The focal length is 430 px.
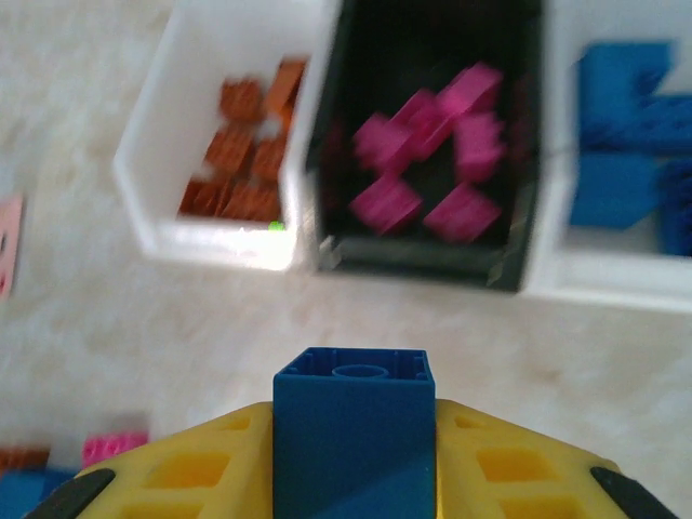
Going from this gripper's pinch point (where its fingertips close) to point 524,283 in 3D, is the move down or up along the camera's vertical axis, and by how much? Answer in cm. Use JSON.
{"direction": "up", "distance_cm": 2.5}

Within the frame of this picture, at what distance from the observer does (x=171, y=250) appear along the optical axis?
0.921ft

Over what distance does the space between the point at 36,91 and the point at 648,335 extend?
55.3 cm

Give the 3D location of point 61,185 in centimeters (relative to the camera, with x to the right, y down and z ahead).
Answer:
(-24.9, -6.9, 36.8)

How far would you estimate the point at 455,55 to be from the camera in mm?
295

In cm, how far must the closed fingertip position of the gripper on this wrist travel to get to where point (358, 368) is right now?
1.6

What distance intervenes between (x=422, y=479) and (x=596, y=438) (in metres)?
0.196

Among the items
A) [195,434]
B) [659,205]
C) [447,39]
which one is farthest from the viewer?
[447,39]

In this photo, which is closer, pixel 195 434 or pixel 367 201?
pixel 195 434

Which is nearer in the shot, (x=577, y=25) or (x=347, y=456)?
(x=347, y=456)

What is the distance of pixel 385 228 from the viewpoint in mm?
266

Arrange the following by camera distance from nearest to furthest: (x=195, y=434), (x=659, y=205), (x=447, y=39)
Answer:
(x=195, y=434), (x=659, y=205), (x=447, y=39)

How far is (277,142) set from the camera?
1.011 feet

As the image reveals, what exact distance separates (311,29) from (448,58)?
0.323ft

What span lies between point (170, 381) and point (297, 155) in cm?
17.5

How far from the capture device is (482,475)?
63 millimetres

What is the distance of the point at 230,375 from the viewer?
27.9 cm

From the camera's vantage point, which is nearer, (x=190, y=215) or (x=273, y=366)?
(x=273, y=366)

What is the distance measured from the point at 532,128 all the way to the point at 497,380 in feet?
0.456

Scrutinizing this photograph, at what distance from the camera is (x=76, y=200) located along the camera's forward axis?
358mm

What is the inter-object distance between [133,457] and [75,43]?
1.663 feet

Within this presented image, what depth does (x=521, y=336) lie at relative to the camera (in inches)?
9.85

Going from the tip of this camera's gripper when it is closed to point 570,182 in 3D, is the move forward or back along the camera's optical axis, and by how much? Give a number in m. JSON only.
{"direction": "forward", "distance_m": 0.102}

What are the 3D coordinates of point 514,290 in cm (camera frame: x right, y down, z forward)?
(9.1, 1.4, 23.1)

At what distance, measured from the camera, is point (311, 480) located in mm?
82

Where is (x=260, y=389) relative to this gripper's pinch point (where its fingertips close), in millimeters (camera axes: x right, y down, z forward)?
(-56, 45, 178)

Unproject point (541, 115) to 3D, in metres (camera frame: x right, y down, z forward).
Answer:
(0.096, -0.074, 0.209)
